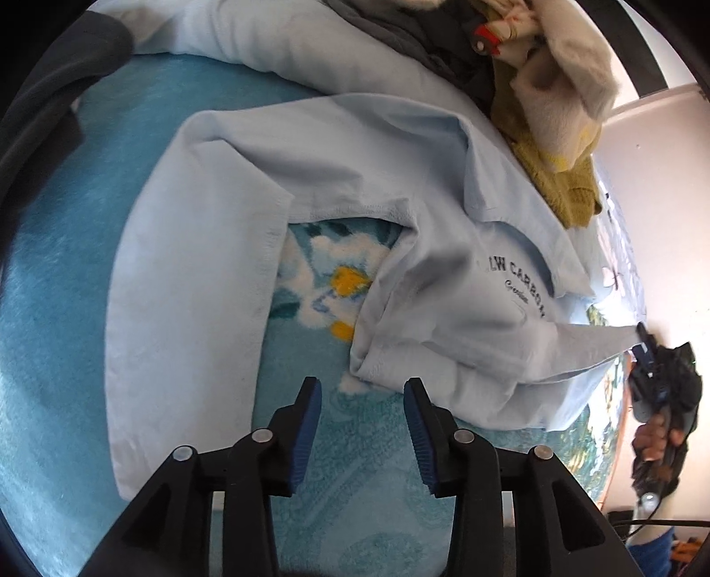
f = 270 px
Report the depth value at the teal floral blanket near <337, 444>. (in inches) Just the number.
6.5

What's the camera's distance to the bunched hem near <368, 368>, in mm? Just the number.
174

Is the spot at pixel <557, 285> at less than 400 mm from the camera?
yes

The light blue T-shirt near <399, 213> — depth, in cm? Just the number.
18.5

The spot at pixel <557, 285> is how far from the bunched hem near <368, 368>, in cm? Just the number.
25.6

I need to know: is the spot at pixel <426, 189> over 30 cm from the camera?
no

